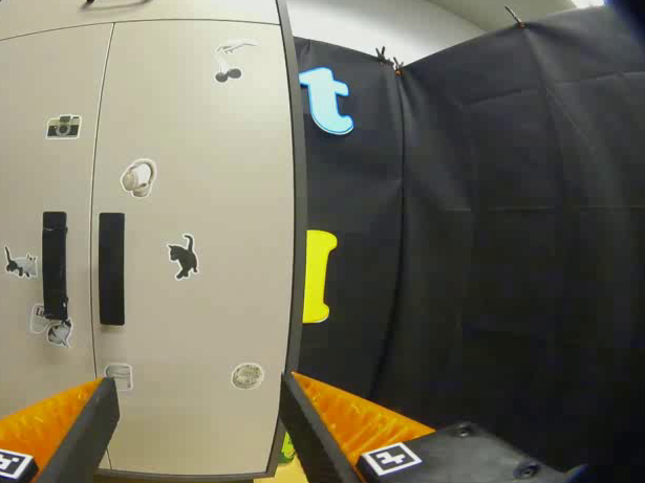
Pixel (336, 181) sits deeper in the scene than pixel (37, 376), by 0.635 metres.
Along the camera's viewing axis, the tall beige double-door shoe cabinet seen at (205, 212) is 0.360 metres out.
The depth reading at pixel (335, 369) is 1.007 metres.
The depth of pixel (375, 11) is 1.040 metres.
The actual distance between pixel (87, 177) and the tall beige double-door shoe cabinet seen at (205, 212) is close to 0.151 metres.
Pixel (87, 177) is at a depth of 0.310 metres.
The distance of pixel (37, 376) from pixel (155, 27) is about 0.588 metres.
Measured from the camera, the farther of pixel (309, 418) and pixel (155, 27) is pixel (155, 27).
